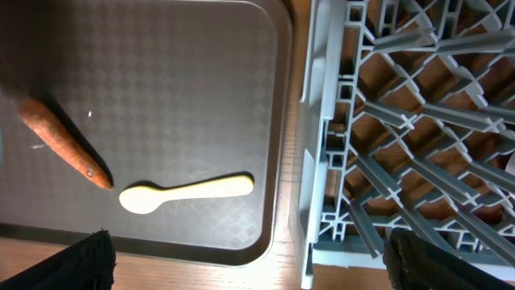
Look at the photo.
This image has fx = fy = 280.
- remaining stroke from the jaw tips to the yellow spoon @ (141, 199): 0.197 m
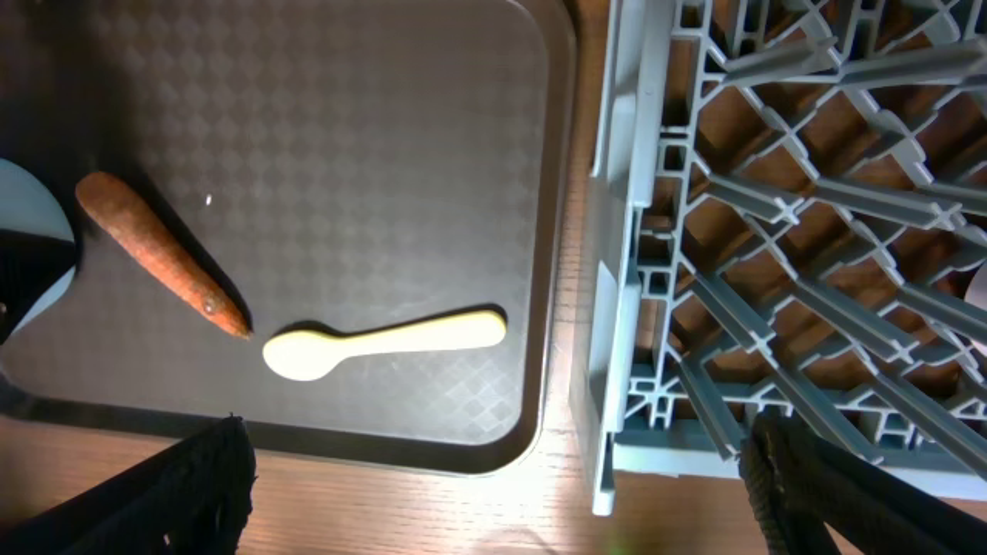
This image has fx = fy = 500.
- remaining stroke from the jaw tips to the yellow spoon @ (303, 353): 0.198 m
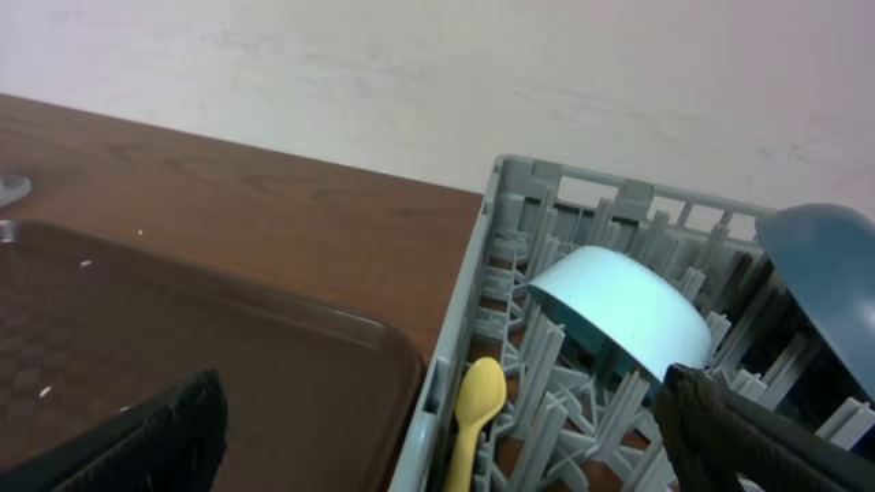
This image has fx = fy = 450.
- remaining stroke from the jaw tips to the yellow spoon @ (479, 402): 0.139 m
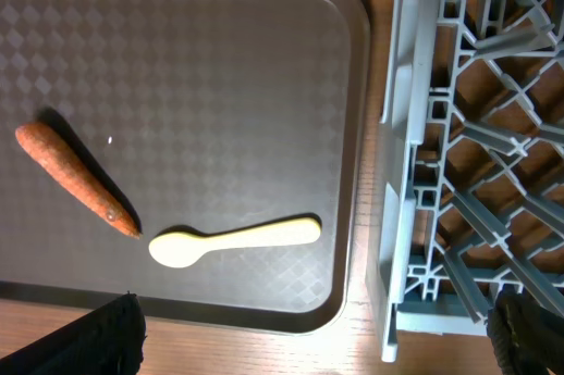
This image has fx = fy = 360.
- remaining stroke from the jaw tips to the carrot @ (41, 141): 0.201 m
